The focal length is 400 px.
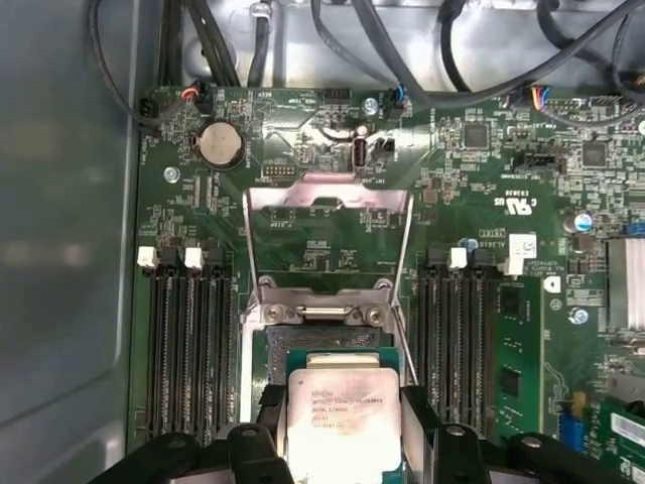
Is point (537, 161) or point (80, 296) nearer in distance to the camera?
point (80, 296)

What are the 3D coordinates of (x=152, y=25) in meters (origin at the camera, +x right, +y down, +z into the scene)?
(-0.086, -0.113, 0.202)

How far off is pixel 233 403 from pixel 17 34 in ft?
0.52

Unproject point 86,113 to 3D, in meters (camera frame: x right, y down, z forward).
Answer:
(-0.090, -0.051, 0.152)

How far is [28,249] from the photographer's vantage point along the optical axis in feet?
0.41

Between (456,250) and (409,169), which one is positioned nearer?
(456,250)

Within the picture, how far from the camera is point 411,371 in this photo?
183 millimetres

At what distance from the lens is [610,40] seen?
19.5cm

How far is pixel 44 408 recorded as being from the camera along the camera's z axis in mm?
133

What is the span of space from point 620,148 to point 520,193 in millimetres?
55

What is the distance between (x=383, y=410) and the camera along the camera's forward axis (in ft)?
0.51

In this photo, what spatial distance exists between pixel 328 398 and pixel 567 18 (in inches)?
9.08

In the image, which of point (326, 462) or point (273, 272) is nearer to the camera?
point (326, 462)

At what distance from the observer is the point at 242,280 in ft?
0.62

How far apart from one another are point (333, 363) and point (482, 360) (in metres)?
0.07

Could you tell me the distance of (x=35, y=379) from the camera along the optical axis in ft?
0.42

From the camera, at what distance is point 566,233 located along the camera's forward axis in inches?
7.51

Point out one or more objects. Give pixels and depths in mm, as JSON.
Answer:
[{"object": "cpu cover", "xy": [329, 189], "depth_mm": 191}]
